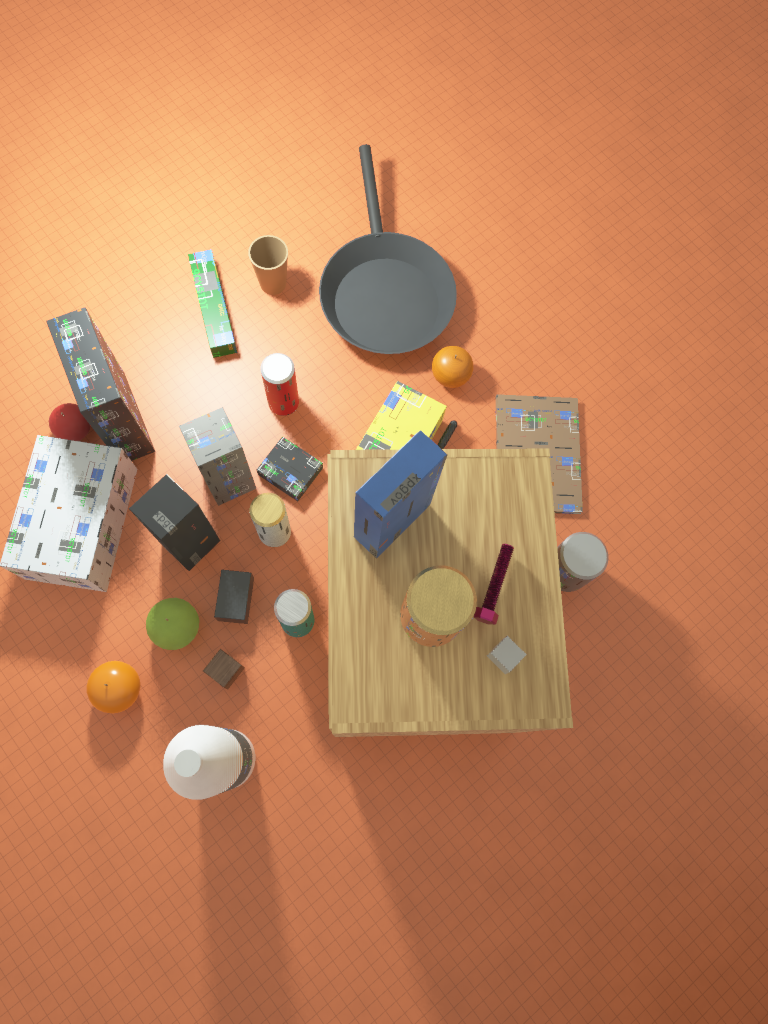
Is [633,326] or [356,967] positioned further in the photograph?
[633,326]

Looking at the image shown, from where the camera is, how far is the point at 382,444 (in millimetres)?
1304

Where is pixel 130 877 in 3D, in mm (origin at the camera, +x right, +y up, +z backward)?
(-366, -528, -1166)

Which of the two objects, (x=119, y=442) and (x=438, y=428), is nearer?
(x=119, y=442)

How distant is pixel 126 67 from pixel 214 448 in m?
0.914

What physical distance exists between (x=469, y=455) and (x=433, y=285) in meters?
0.563

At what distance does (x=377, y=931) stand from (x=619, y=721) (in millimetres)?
478

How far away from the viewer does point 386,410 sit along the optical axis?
1321 millimetres

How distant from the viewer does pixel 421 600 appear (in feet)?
2.760

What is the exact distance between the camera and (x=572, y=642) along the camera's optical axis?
4.235 ft

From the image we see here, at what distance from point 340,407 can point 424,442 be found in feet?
1.938

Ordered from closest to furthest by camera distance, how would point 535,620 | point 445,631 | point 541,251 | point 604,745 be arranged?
point 445,631 → point 535,620 → point 604,745 → point 541,251

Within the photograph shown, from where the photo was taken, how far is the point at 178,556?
3.945 feet

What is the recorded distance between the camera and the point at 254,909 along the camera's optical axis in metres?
1.162

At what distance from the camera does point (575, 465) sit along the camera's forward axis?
136.4 centimetres

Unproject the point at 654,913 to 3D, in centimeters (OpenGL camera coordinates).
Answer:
(39.7, -59.0, -118.4)

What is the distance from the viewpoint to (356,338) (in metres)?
1.420
